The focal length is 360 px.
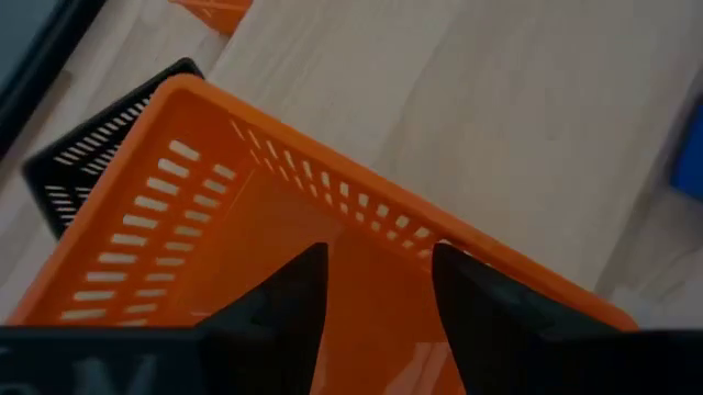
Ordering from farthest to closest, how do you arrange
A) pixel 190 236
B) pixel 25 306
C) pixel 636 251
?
pixel 636 251 > pixel 190 236 > pixel 25 306

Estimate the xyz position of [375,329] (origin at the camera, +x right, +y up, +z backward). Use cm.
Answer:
(1.0, -6.0, -16.6)

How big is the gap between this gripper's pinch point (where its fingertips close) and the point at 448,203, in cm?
6.6

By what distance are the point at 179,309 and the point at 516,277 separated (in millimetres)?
151

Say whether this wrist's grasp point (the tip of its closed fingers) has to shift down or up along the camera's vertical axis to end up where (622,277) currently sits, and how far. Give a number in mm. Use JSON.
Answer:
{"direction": "down", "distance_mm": 44}

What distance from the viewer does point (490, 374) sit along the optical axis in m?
0.073

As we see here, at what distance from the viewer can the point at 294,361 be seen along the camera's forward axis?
0.219 ft

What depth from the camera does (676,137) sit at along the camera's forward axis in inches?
11.83

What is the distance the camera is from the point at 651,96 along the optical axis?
306mm

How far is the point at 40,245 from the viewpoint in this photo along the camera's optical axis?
306 mm

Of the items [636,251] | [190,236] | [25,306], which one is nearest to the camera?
[25,306]

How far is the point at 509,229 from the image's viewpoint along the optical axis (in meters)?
0.295

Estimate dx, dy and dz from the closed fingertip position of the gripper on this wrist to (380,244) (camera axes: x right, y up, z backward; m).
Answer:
(0.002, -0.001, -0.058)

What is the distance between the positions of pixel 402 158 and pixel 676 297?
0.286 metres

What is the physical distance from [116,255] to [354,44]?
0.441ft

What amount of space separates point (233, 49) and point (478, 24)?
12.1cm

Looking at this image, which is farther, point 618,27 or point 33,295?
point 618,27

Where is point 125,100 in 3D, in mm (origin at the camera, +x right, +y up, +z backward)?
(-177, 78, -273)

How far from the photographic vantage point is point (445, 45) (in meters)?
0.169

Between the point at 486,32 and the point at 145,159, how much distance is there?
0.535 ft

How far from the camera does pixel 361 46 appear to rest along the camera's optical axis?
17.0cm

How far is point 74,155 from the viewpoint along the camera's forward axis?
0.287 m

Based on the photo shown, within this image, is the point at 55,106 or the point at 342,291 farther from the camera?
the point at 55,106

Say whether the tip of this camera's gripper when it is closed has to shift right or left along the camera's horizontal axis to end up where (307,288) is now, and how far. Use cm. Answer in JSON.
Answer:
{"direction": "left", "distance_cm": 2.0}

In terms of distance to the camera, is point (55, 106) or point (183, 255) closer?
point (183, 255)

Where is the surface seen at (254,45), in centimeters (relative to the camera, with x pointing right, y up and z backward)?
(-4.9, 7.6, -17.4)

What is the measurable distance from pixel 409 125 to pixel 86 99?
12.48 inches
